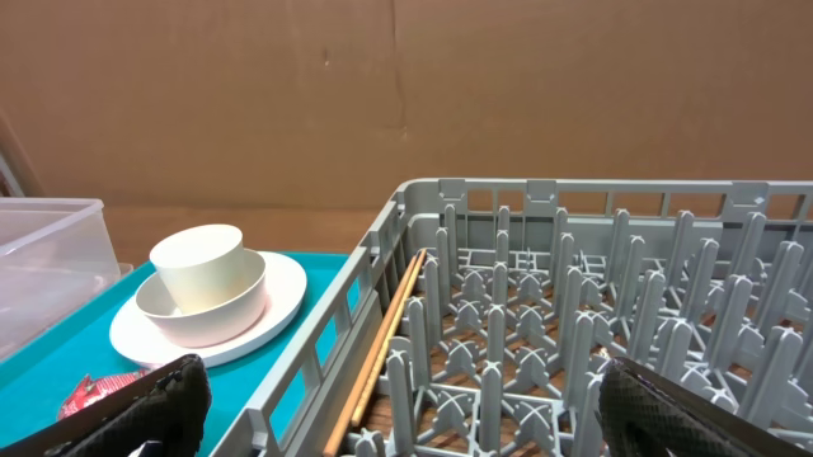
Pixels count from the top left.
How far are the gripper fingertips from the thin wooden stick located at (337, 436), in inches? Approximately 8 inches
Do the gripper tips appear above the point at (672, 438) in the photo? Yes
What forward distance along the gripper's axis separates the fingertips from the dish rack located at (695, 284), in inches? Approximately 8 inches
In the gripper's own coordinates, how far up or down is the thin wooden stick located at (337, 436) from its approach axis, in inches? Down by 6 inches
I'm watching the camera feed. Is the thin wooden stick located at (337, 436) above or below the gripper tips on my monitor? Below
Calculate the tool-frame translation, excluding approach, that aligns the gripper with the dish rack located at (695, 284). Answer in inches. Right by 9 inches and down by 4 inches
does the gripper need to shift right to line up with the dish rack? Yes
